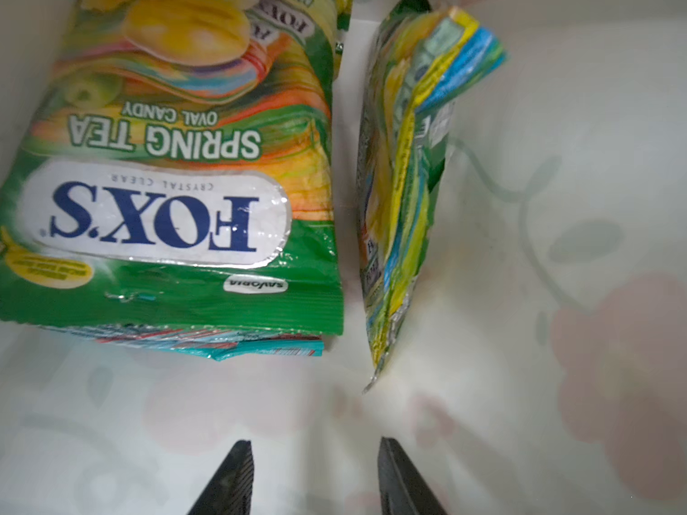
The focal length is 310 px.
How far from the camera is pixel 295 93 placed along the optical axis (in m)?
0.136

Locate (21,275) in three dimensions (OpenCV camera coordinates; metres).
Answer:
(-0.115, 0.005, 0.098)

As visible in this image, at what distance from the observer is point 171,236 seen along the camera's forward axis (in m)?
0.111

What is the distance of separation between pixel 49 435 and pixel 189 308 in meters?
0.077

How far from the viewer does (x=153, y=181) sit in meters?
0.113

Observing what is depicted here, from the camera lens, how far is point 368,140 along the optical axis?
5.49 inches

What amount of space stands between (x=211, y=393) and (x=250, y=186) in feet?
0.290

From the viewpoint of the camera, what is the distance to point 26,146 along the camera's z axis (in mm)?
111

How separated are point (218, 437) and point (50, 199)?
0.110 m

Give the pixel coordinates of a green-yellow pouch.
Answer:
(408, 179)

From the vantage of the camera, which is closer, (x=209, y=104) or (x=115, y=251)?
(x=115, y=251)

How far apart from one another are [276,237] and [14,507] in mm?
131

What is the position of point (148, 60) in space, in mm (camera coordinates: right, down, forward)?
(-81, -76, 126)

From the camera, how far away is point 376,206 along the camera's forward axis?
0.420 ft

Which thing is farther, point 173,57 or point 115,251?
point 173,57

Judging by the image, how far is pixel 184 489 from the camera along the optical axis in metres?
0.110

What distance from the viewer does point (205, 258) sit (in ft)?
0.369
